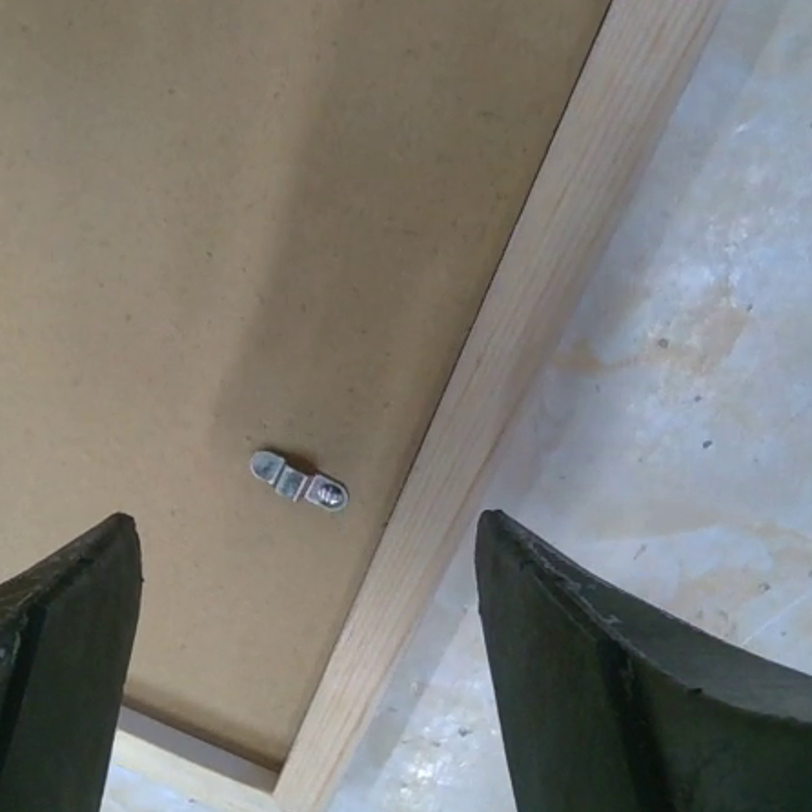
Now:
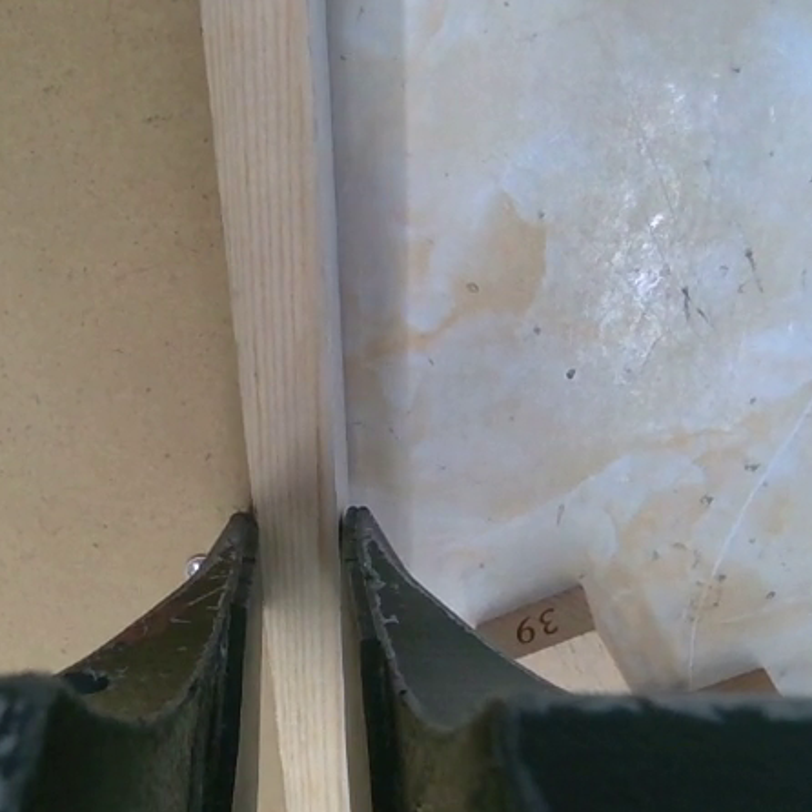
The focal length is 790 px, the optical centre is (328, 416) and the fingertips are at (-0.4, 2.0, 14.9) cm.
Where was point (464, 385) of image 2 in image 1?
[614, 418]
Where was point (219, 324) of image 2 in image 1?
[454, 303]
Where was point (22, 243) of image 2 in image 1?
[318, 166]
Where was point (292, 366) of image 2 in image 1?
[511, 366]
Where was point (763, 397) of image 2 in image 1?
out of view
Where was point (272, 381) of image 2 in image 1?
[488, 372]
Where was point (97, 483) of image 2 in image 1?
[276, 388]
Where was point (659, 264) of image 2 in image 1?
out of view
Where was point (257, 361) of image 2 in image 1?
[485, 351]
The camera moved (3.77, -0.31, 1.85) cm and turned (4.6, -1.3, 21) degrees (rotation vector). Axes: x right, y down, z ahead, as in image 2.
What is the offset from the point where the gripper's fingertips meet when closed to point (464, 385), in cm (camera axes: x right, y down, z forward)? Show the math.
In image 1: (614, 418)
Lens distortion: small
Corrected for the turn = (614, 418) rotated by (-4.6, 1.3, -21) degrees = (627, 374)
Parallax in x = 627 − 464 = 163 px
Pixels from centre = 627 − 328 = 299 px
Depth = (focal length × move right − pixels from centre × move ahead) / parallax = (790 × 3.77 − 299 × 1.85) / 163 = (2978.3 − 553.15) / 163 = 2425.15 / 163 = 14.9 cm
Right of the camera = (x − centre x) × depth / focal length = (464 − 328) × 14.9 / 790 = 2.6 cm
Down from the camera = (y − centre y) × depth / focal length = (385 − 416) × 14.9 / 790 = -0.6 cm
From the fingertips = (right, down, depth) − fingertips = (2.6, -0.6, 14.9) − (-0.4, 2.0, 14.9) = (3.0, -2.6, 0.0) cm
If I closed now, would that point be between the fingertips? no
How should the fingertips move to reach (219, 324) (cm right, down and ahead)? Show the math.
In image 1: (454, 303)
Lens distortion: small
Corrected for the turn = (454, 303) rotated by (-4.6, 1.3, -21) degrees = (433, 325)
Parallax in x = 433 − 219 = 214 px
Pixels from centre = 433 − 328 = 105 px
Depth = (focal length × move right − pixels from centre × move ahead) / parallax = (790 × 3.77 − 105 × 1.85) / 214 = (2978.3 − 194.25) / 214 = 2784.05 / 214 = 13.0 cm
Right of the camera = (x − centre x) × depth / focal length = (219 − 328) × 13.0 / 790 = -1.8 cm
Down from the camera = (y − centre y) × depth / focal length = (324 − 416) × 13.0 / 790 = -1.5 cm
From the fingertips = (right, down, depth) − fingertips = (-1.8, -1.5, 13.0) − (-0.4, 2.0, 14.9) = (-1.4, -3.5, -1.9) cm
If I closed now, would that point be between the fingertips? no
